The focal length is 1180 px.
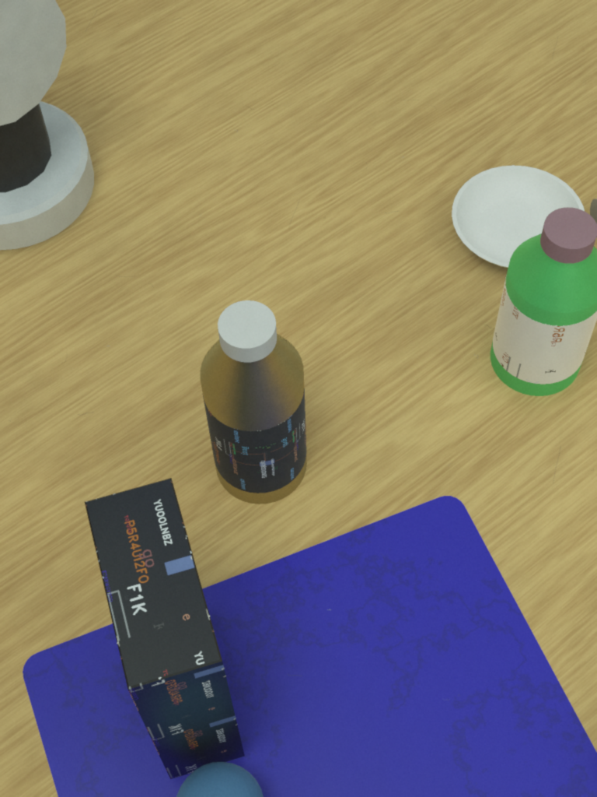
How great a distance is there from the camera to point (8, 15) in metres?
0.689

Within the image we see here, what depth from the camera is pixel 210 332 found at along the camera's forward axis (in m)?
0.788

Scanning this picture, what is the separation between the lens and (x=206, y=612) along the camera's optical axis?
0.517 metres

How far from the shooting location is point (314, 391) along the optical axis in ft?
2.503

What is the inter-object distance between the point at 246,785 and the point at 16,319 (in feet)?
1.182

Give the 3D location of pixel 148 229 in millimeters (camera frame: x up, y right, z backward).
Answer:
(119, -106, -835)

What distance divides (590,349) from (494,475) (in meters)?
0.117

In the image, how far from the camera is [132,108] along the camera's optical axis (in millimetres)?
897

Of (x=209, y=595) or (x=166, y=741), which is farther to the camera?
(x=209, y=595)

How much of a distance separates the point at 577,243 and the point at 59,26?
343mm

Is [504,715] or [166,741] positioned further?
[504,715]

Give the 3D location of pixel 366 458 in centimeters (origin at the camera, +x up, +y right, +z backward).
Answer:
(-3.8, 4.3, -73.6)

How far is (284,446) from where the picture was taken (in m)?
0.670

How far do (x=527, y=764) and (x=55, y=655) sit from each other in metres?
0.270

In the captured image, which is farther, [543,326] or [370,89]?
[370,89]

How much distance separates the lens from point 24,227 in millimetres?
808

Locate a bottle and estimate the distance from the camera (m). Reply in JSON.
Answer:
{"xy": [548, 306], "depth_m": 0.678}

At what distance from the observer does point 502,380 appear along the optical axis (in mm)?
762
